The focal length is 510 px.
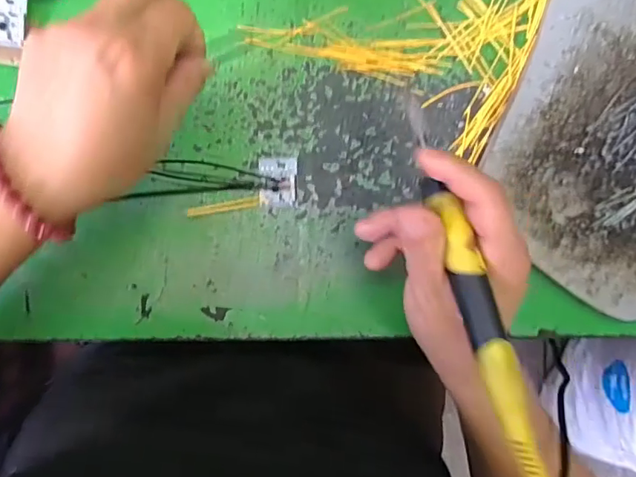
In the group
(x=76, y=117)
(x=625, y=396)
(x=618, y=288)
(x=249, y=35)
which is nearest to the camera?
(x=76, y=117)

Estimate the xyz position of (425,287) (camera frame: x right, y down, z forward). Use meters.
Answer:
(0.054, 0.024, 0.273)

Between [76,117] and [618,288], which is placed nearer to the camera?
[76,117]

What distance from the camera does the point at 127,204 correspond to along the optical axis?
1.032ft

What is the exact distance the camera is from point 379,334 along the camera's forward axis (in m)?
0.348

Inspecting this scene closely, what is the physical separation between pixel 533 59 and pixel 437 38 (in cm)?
6.4

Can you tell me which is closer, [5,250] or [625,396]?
[5,250]

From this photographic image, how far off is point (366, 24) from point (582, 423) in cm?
92.0

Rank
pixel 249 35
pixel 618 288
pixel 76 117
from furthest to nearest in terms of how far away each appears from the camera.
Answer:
1. pixel 618 288
2. pixel 249 35
3. pixel 76 117

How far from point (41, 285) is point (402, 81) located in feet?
0.886

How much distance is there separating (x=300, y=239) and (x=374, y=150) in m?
0.077

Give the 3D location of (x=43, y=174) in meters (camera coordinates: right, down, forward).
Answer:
(-0.119, -0.028, 0.208)

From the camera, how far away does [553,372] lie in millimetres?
1093

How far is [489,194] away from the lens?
0.836 ft

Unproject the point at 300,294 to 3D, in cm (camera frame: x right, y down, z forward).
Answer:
(-1.3, 3.6, 33.9)

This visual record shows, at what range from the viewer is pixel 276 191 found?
32.9 centimetres

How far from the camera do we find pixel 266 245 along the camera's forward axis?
333 mm

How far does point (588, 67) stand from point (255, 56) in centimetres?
21.7

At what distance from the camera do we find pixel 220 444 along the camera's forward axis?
0.364 m

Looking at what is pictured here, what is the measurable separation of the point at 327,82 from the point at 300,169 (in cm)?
6.0

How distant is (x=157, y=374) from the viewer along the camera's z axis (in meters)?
0.363

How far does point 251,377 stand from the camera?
37.7cm
